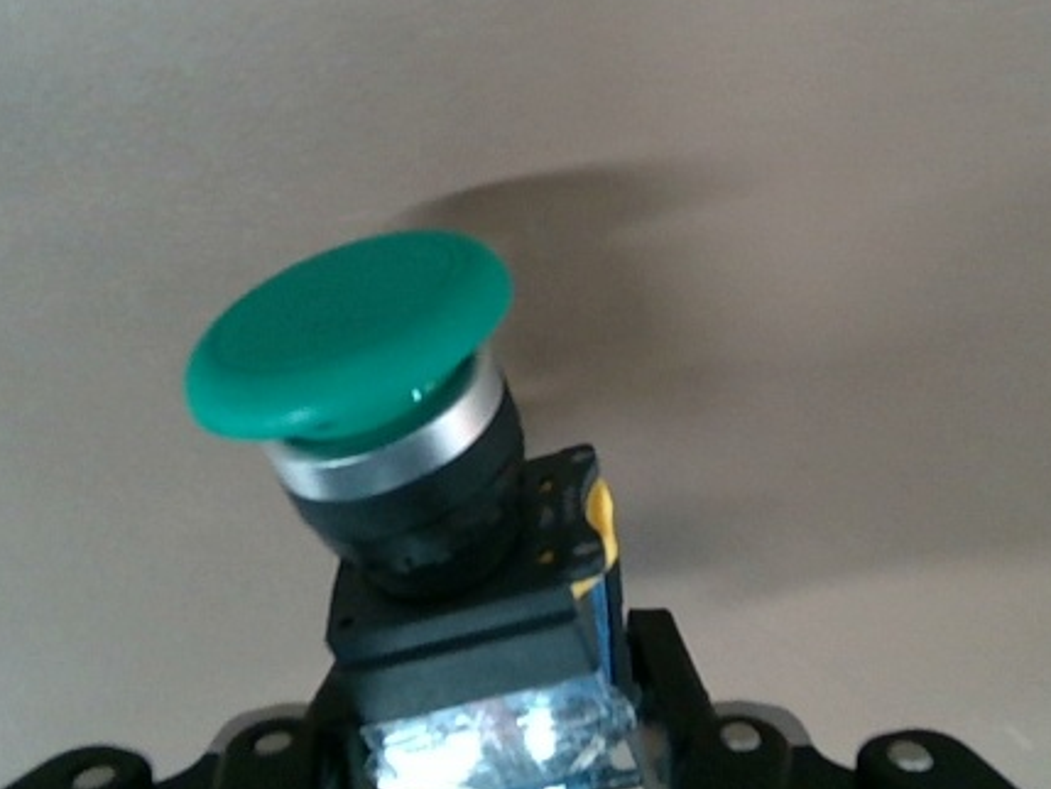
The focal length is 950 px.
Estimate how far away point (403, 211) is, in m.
0.14
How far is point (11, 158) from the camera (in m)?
0.14
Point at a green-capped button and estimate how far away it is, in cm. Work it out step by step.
Position in the image: (341, 349)
Edge pixels: (187, 397), (510, 289)
Span in pixels = √((510 − 187)² + (397 − 289)²) = 341 px
Actual span ≈ 3.6 cm
Depth = focal length × actual span ÷ span in pixels = 950 × 3.6 ÷ 341 = 10.0 cm
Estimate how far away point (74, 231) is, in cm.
14.2
